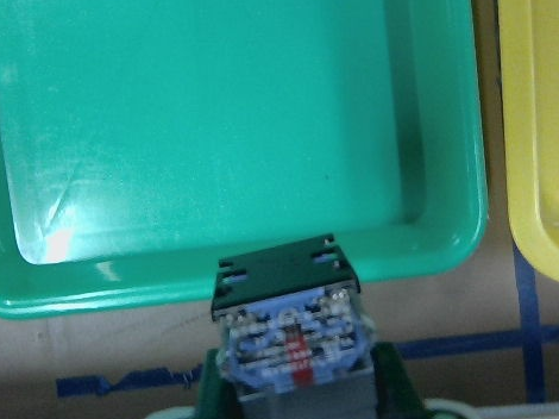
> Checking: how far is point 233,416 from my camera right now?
Around 12.8 centimetres.
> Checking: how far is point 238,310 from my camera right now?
Around 13.5 centimetres.
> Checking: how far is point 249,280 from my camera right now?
Around 14.6 centimetres.
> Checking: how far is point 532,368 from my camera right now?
Around 29.8 centimetres.
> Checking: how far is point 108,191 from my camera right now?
Around 27.6 centimetres.
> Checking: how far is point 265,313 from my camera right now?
Around 13.5 centimetres.
